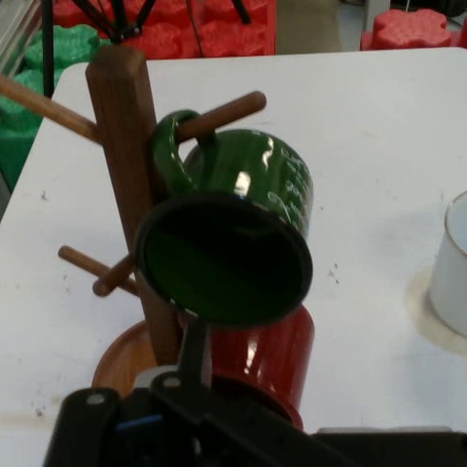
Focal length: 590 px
<question>what length is the green mug at pixel (239, 233)
(Unit: centimeters) Tell me briefly.</question>
<answer>I'd say 10.5 centimeters.</answer>
<question>Edge to edge, how wide is the green mug at pixel (239, 233) in centimeters? Tell me briefly.</question>
<answer>Around 7.3 centimeters, I'd say.</answer>
<question>I need the actual distance from the red mug at pixel (259, 355) to the green mug at pixel (239, 233), not the on-screen one. (Unit: centimeters) Tell me briefly.</question>
<answer>Approximately 7.9 centimeters.</answer>
<question>How far is the red mug at pixel (259, 355) from where the picture was taken in centimeters? Tell me briefly.</question>
<answer>Roughly 37.3 centimeters from the viewpoint.</answer>
<question>How far off is the green mug at pixel (239, 233) from whoever took this picture in centimeters? Tell me briefly.</question>
<answer>Approximately 36.1 centimeters.</answer>
